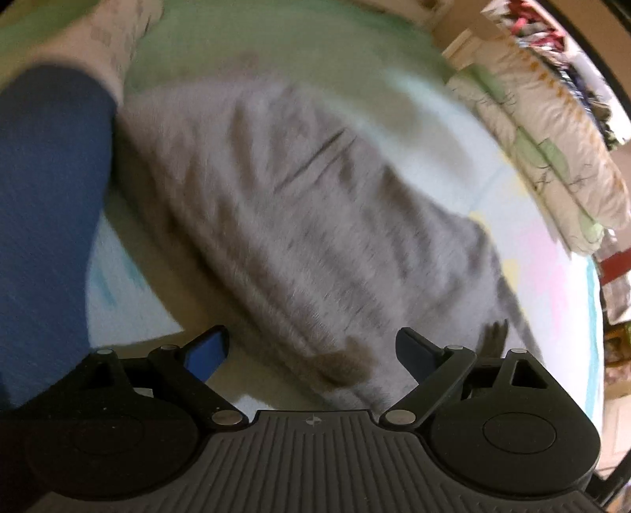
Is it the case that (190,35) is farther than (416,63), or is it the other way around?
(416,63)

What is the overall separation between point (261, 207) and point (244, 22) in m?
0.340

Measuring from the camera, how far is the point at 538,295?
1.272 ft

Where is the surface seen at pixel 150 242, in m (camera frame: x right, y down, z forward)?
(-0.094, -0.017, 0.155)

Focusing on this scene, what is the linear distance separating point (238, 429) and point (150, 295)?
11.2 cm

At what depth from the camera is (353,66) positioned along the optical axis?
1.232 ft

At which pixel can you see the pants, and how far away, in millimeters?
(283, 220), 178 millimeters

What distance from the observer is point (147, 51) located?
8.45 inches

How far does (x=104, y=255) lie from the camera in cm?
13.9

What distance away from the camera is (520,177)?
1.982 feet

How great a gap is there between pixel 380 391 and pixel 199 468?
0.149 m

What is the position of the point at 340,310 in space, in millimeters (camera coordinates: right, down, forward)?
(19, 24, 179)

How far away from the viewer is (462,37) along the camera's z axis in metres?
0.749

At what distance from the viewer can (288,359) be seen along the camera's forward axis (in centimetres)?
15.8

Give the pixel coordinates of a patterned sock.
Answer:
(118, 34)

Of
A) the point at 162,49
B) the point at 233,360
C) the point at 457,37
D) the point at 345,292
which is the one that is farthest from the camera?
the point at 457,37

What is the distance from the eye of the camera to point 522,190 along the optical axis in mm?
565

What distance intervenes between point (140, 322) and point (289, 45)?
0.384 metres

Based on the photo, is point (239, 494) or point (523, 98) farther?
point (523, 98)
